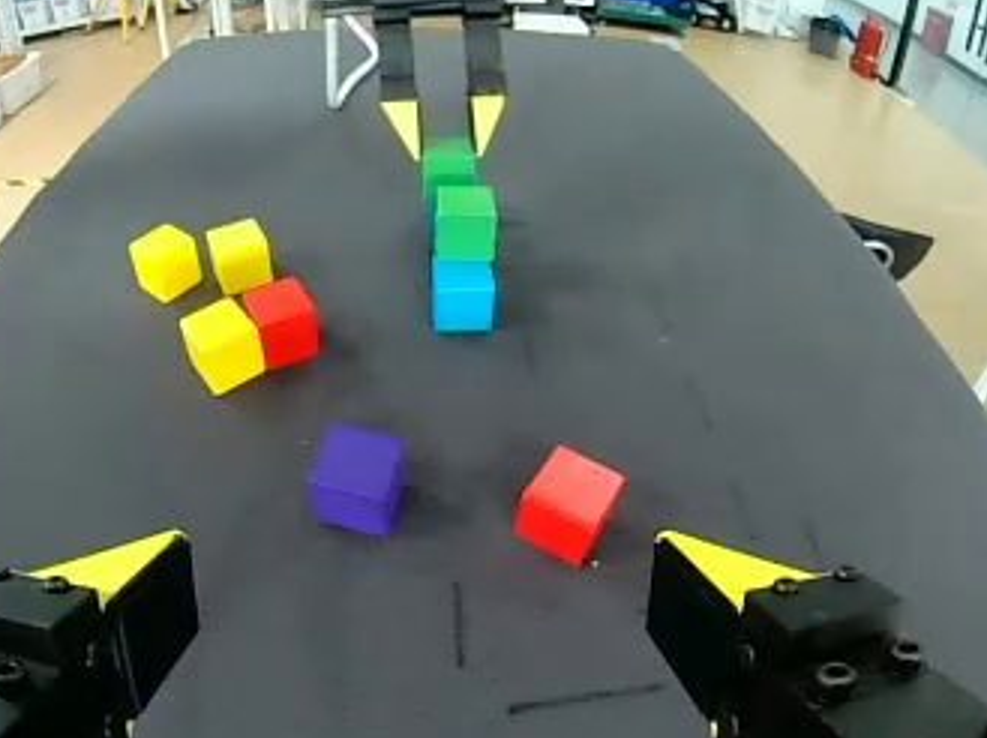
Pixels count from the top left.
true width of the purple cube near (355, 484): 34 millimeters
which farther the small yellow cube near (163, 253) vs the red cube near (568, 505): the small yellow cube
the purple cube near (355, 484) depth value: 227 millimeters
